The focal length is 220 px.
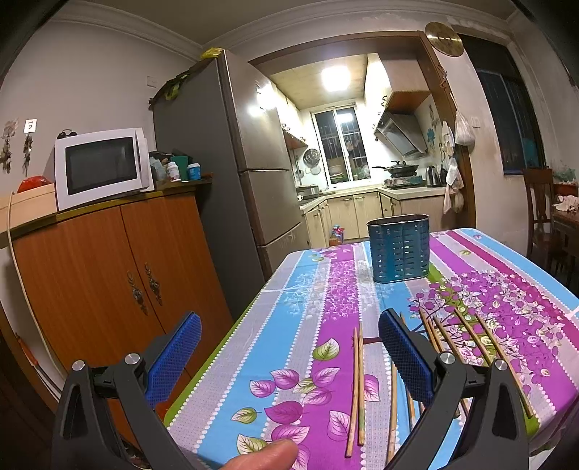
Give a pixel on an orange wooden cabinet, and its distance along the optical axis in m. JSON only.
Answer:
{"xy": [108, 274], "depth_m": 0.517}

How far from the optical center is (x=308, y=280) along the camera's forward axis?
61.5 centimetres

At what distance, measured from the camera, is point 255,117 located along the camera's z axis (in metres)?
1.021

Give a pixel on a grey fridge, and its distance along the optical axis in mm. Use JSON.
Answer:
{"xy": [231, 173], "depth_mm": 971}

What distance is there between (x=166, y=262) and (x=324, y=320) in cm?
64.9

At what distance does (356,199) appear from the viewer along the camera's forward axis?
3.135 meters

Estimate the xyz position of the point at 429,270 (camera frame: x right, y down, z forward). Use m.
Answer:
(0.355, 0.062, 0.481)

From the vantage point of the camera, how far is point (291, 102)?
2.833 m

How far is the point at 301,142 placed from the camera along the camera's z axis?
3065 mm

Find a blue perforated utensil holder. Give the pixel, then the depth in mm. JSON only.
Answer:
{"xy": [400, 249], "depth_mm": 459}

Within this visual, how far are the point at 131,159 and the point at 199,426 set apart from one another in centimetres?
79.0

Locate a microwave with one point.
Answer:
[101, 166]

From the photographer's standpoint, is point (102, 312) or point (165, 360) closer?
point (165, 360)

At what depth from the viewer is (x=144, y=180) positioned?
63.8 centimetres

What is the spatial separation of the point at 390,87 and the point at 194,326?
2083 mm

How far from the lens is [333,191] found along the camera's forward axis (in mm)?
3428

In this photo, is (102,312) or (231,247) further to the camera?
(231,247)

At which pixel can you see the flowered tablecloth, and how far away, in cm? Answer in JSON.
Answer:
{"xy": [311, 325], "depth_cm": 41.1}

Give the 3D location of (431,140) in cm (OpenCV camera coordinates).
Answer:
(141.9, -105.3, 169.0)

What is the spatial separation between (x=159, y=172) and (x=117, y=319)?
0.611 meters

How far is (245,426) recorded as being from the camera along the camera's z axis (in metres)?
0.212

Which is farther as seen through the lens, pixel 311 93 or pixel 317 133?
pixel 317 133
